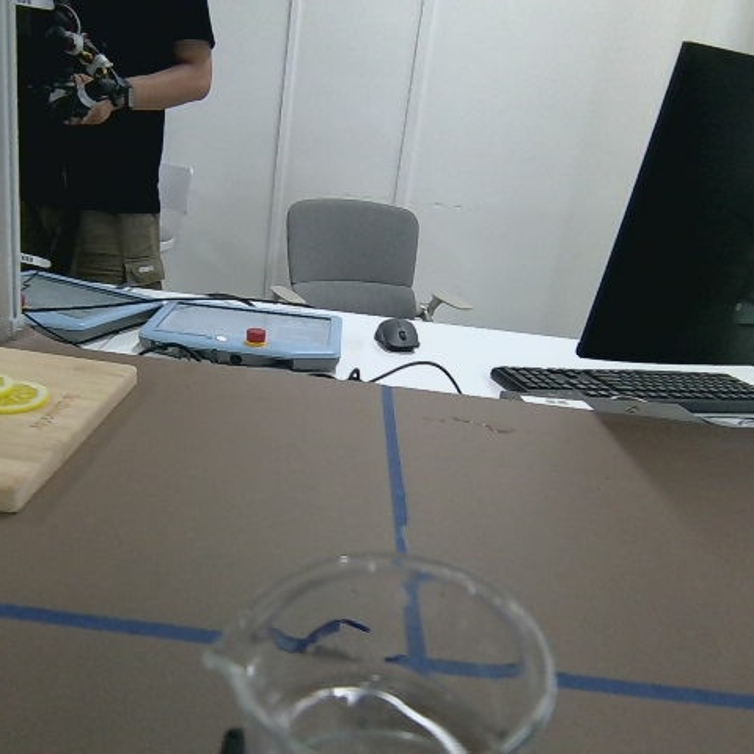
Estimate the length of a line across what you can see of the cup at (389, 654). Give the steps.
Real size ≈ 17.3 cm
Edges: (204, 654), (550, 654)
Size in the image = 550 - 204 = 346 px
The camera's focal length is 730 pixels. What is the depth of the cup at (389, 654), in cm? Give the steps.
Distance = focal length * real size / size in the image = 730 * 17.3 / 346 = 36.5 cm
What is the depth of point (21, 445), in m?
0.485
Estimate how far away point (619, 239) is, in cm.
72.5
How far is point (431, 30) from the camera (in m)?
2.354
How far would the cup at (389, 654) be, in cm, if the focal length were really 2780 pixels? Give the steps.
Distance = focal length * real size / size in the image = 2780 * 17.3 / 346 = 139.0 cm
